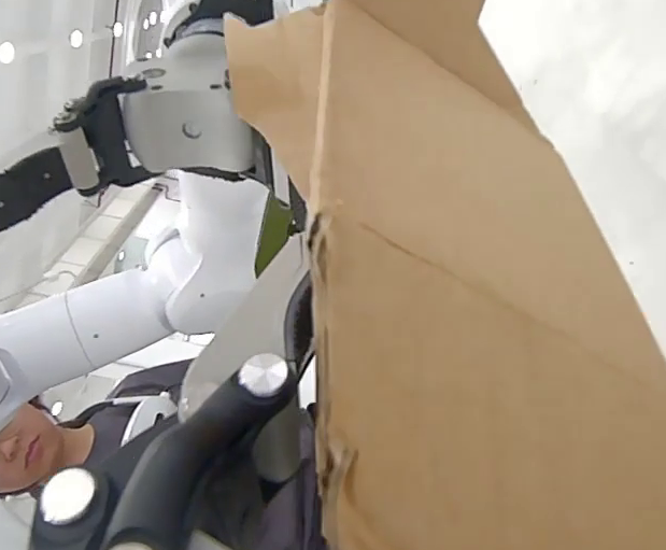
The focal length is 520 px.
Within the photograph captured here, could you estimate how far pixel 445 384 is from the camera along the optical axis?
69 millimetres

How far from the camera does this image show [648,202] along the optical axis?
0.269 metres

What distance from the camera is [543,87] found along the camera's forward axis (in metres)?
0.391

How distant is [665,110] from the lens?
0.857ft

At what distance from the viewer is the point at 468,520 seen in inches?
2.52

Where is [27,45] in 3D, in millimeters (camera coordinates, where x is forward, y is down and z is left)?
(5436, -2564, 3461)

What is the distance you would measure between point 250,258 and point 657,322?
312mm

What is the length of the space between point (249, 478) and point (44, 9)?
7.106 meters

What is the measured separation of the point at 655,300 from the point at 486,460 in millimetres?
238

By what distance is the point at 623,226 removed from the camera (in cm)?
28.7

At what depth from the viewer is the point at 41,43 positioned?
5628mm

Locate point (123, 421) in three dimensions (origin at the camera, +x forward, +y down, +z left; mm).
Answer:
(899, 249, 366)

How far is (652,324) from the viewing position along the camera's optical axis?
0.255 metres

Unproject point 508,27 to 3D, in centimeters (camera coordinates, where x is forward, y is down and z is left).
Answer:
(46.6, -23.9, -16.6)

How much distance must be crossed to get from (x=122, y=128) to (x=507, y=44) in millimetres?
388

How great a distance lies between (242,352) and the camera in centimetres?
9.4

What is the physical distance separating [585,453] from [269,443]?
46 millimetres

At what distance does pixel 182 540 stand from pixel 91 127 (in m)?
0.186
